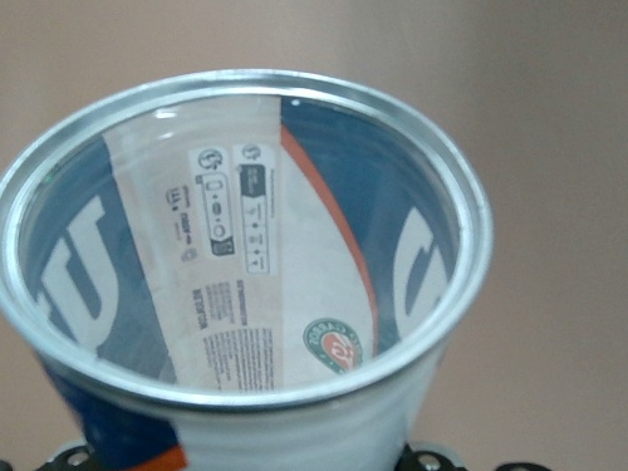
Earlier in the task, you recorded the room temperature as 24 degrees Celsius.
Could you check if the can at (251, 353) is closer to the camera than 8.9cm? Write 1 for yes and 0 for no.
0
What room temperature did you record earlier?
24 degrees Celsius
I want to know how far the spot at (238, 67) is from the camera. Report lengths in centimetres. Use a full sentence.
From where the picture was taken, the spot at (238, 67) is about 37.4cm away.
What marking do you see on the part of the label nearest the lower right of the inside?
A round green and red emblem
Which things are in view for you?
A see-through container with a printed label, and dark parts of the gripper at the bottom edge.
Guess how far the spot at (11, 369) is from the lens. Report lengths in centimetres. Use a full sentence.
The spot at (11, 369) sits 35.9cm from the camera.
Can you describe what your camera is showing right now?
A clear plastic container with a metallic-looking rim and a printed label is seen close up from above, in front of a plain brownish background.
